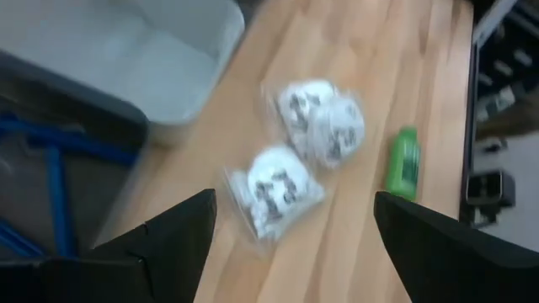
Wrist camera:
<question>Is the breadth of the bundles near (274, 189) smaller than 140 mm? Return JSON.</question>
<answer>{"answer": true}</answer>
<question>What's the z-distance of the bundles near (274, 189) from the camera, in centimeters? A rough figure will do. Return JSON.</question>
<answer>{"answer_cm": 26}</answer>
